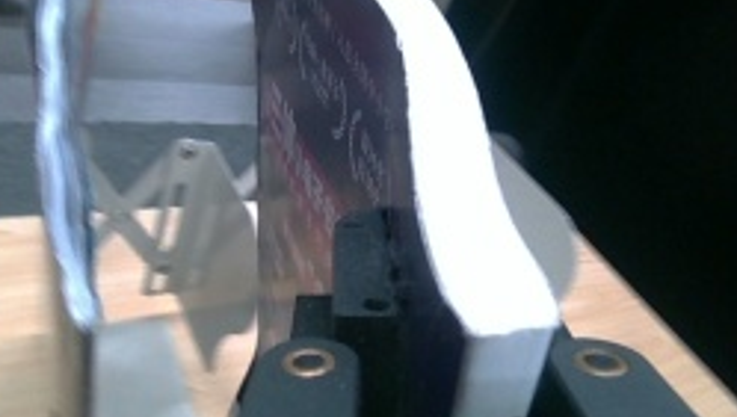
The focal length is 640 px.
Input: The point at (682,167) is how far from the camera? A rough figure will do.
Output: About 5ft.
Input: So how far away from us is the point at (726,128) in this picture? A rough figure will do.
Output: About 4ft.
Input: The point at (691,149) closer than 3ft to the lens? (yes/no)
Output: No.
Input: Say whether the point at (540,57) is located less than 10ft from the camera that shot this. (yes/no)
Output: Yes.
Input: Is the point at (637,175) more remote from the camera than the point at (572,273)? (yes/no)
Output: Yes.
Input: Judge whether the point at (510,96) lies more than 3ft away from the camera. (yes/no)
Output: Yes.
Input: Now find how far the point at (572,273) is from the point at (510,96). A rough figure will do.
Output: About 5ft.
